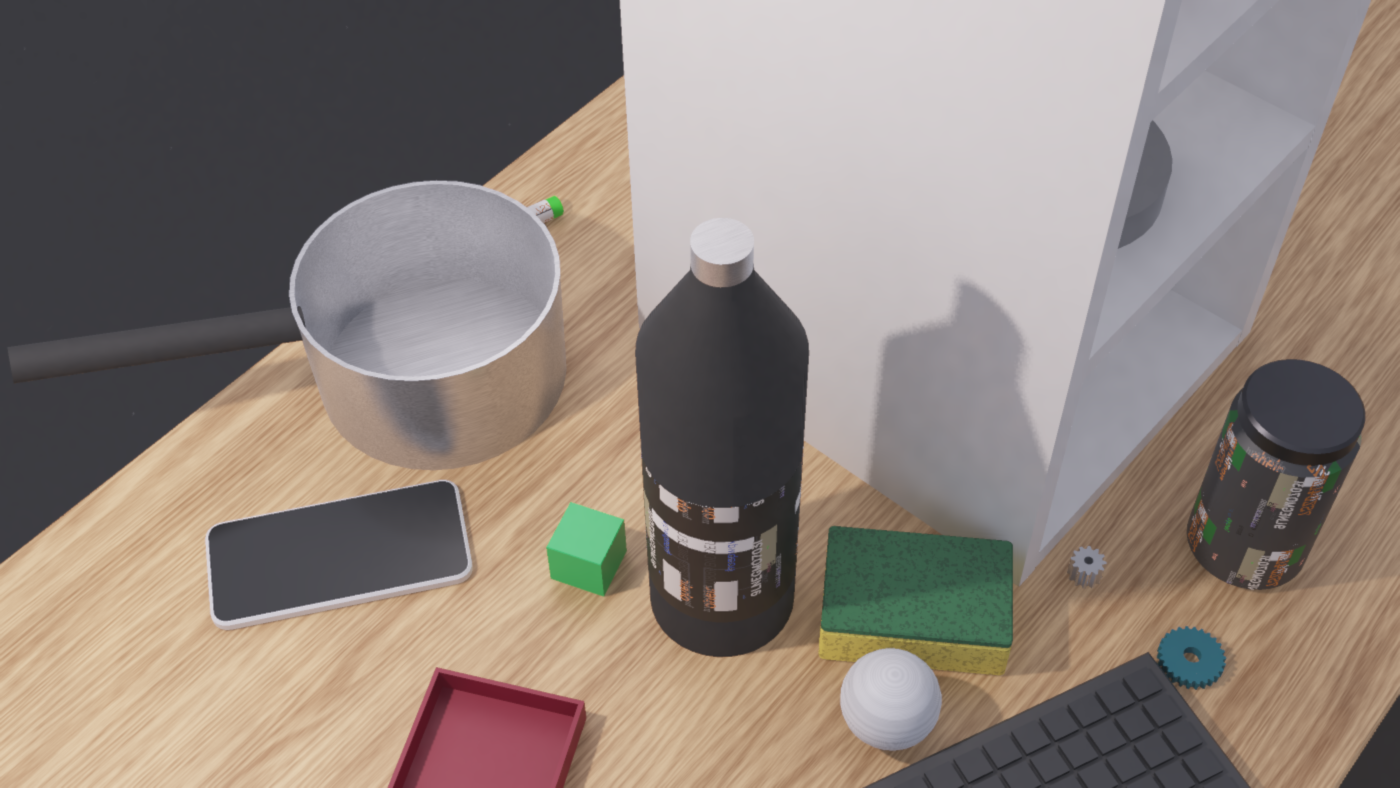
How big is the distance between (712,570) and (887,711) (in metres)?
0.123

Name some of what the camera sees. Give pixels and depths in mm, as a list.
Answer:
- gear (1188, 669): 1015 mm
- bottle (722, 448): 869 mm

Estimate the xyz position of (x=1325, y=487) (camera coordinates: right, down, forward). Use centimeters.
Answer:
(34.9, 5.2, 97.0)

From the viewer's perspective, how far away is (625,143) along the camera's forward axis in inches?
51.42

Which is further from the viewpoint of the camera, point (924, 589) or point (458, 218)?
point (458, 218)

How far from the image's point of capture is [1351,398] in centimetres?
96.8

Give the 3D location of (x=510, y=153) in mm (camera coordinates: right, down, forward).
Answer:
(-256, -325, 2346)

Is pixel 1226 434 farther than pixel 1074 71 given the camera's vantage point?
Yes

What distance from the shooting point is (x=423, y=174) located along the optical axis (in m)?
2.323

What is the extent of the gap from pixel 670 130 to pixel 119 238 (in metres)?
1.441

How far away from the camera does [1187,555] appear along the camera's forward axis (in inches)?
42.22

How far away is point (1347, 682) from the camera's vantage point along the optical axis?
1.016 metres

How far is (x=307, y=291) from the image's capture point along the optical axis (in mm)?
1122

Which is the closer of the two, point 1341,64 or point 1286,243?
point 1341,64

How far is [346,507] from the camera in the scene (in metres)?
1.091

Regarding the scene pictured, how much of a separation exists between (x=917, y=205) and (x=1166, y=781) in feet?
1.144

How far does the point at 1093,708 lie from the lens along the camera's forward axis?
0.988 metres

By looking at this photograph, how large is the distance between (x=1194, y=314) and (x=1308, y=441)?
23.7 cm
